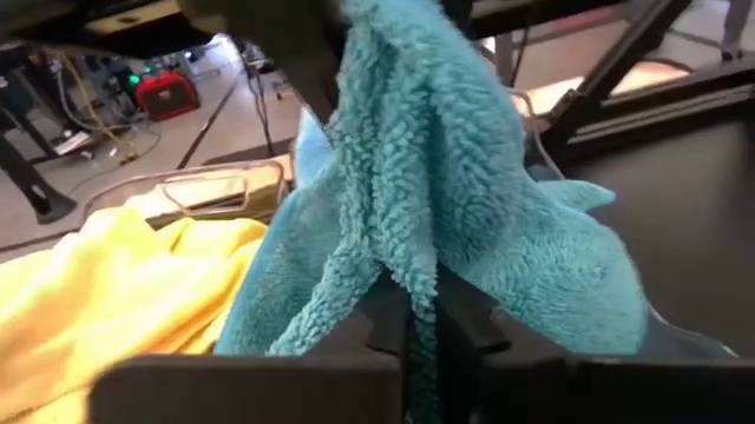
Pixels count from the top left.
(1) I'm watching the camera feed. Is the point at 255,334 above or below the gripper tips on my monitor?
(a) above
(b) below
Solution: (b) below
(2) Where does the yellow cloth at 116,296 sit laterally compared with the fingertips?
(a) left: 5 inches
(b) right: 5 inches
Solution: (a) left: 5 inches
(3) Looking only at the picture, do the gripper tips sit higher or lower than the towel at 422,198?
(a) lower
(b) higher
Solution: (a) lower
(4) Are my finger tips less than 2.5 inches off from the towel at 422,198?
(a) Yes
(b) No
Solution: (a) Yes
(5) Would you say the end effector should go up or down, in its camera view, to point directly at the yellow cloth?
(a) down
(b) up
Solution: (a) down
